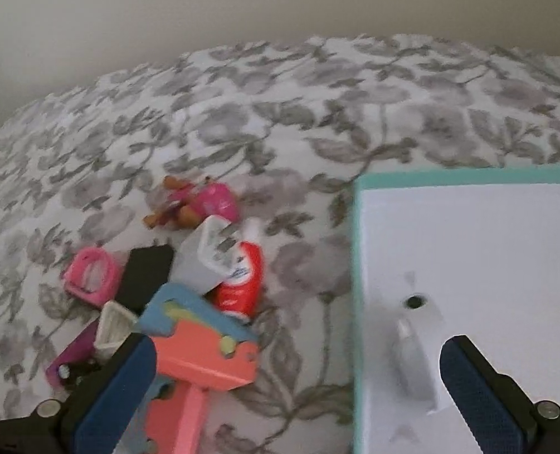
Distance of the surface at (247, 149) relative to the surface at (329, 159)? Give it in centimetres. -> 7.7 cm
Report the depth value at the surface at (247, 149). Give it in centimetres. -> 30.2 cm
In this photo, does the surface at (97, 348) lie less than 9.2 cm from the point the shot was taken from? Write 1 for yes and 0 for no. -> 0
